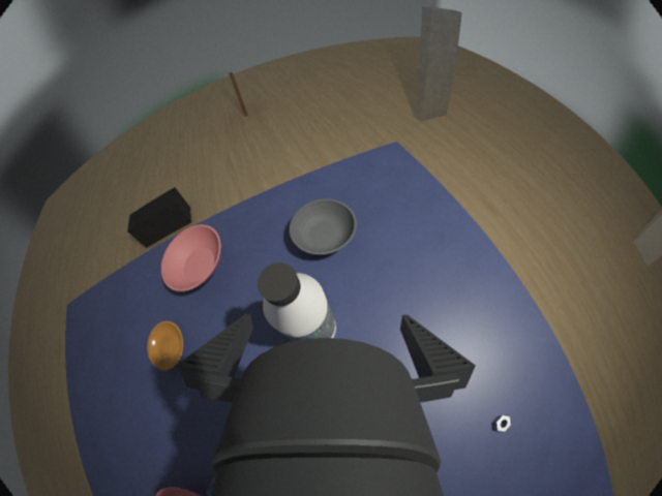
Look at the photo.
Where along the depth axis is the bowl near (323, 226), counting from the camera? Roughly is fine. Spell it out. Thirty-eight centimetres
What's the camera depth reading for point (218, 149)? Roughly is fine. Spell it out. Two hundred one centimetres
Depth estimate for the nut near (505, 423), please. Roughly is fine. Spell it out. Twenty-one centimetres
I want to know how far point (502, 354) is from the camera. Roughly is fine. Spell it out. Twenty-six centimetres
